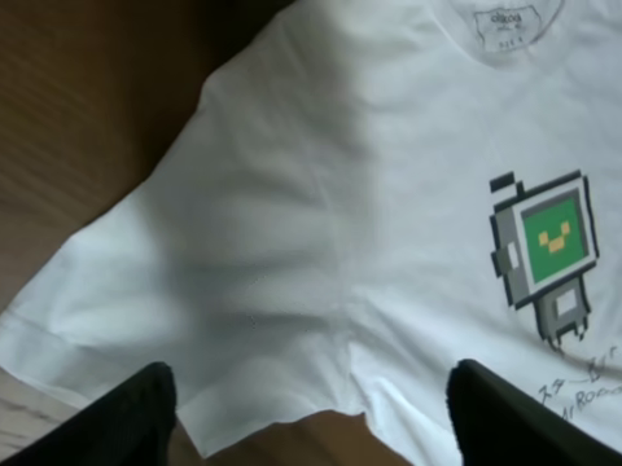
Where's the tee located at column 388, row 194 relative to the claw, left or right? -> Right
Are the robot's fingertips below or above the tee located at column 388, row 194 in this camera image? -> Below
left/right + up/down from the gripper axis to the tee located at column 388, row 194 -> Right by 4.8 cm, down by 2.4 cm
